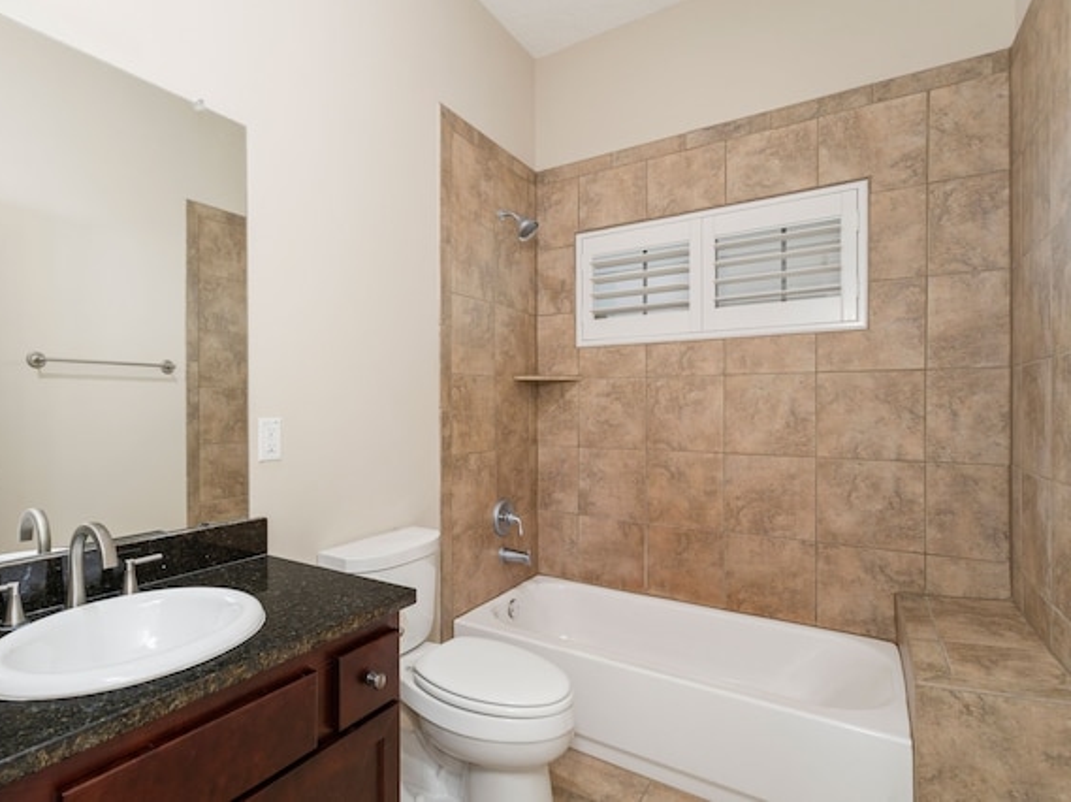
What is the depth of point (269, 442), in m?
1.576
